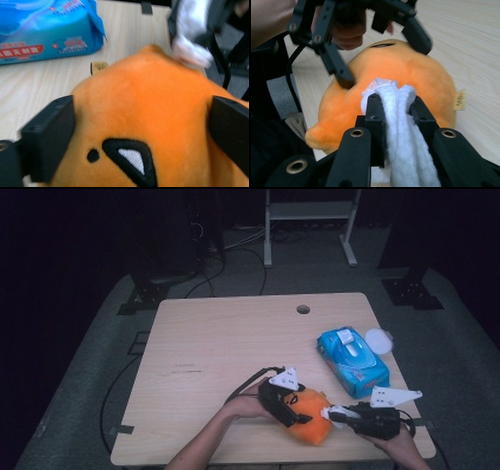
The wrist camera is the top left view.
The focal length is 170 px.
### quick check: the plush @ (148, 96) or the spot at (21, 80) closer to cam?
the plush @ (148, 96)

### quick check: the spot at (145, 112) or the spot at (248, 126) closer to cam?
the spot at (248, 126)

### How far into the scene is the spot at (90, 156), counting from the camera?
87 mm

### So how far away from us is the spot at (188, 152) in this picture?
88 mm

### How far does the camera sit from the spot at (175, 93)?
99 mm

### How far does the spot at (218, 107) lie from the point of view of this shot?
90 mm

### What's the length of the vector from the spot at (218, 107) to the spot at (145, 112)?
39 mm

